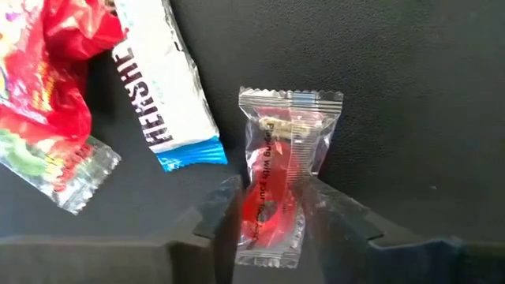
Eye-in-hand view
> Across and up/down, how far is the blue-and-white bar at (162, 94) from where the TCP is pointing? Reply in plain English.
Centering the claw on the blue-and-white bar at (162, 94) means moving it 1.6 inches to the left and 1.7 inches up.
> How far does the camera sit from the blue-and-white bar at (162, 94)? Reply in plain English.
Seen from the camera, the blue-and-white bar at (162, 94) lies at a depth of 3.3 inches.
